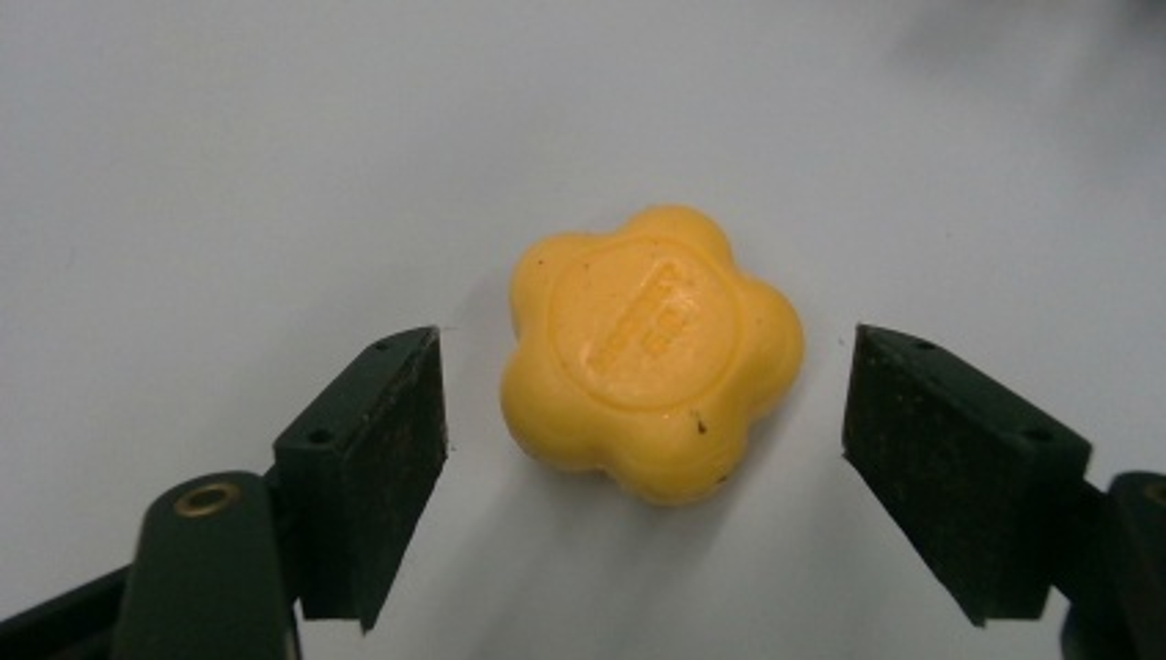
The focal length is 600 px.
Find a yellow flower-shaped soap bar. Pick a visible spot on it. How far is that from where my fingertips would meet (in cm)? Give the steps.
Where the fingertips would meet: at (634, 369), depth ≈ 11.4 cm
Yellow flower-shaped soap bar: at (658, 358), depth ≈ 11.6 cm
Ahead = object depth - fingertip depth = 11.6 - 11.4 = 0.2 cm
Right of the fingertips ≈ 0.5 cm
Down from the fingertips ≈ -0.2 cm
Straight-line distance = √(ahead² + right² + down²) = √(0.2² + 0.5² + (-0.2)²) = 0.6 cm
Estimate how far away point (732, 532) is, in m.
0.134
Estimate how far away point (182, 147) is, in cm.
19.2
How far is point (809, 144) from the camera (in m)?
0.175
